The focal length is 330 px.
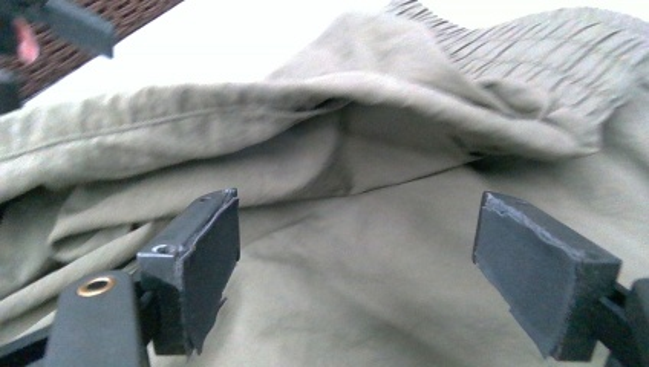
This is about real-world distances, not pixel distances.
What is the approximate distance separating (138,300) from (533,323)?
0.268 feet

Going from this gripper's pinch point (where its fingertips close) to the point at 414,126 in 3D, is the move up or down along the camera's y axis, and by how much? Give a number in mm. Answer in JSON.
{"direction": "up", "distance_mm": 36}

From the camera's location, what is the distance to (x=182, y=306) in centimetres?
6.5

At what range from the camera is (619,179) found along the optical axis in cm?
15.7

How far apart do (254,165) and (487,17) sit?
8.94 inches

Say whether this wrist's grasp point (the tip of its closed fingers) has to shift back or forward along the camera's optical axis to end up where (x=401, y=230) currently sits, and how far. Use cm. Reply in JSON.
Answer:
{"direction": "forward", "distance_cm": 5.1}

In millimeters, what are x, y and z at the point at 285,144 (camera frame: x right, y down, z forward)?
(-20, -20, 176)

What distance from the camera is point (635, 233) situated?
0.465 feet

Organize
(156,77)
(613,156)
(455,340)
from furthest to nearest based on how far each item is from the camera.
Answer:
(156,77) → (613,156) → (455,340)

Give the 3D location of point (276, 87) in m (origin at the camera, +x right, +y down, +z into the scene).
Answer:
(-0.020, -0.041, 0.142)

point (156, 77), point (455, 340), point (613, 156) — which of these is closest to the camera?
point (455, 340)

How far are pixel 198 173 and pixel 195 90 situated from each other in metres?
0.05

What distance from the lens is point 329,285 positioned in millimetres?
155

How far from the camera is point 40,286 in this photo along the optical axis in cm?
17.4

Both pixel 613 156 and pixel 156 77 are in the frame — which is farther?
pixel 156 77

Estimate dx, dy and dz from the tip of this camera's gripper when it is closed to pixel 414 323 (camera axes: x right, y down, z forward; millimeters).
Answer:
(29, 52, 26)

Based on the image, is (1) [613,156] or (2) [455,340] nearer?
(2) [455,340]

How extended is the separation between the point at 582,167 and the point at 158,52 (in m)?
0.37

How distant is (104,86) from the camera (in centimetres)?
32.0

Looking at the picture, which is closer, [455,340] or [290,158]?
[455,340]

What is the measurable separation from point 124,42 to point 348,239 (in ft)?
1.20

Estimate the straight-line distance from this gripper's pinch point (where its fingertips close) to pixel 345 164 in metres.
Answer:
0.07

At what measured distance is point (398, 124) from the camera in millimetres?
170

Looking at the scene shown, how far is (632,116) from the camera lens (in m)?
0.17

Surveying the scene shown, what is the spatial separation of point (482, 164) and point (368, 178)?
0.203 ft

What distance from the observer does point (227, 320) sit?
0.511 ft

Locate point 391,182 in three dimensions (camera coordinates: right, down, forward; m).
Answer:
(0.036, 0.000, 0.179)
